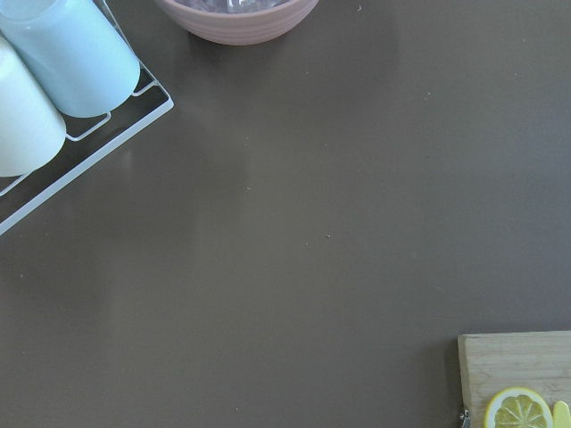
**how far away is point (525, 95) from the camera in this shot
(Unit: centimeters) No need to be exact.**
about 47 cm

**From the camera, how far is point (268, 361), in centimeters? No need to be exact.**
about 41 cm

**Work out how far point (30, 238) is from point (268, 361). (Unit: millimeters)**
about 285 mm

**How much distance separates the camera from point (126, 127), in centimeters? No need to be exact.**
about 47 cm

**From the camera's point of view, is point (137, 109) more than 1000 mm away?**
no

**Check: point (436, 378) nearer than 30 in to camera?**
yes

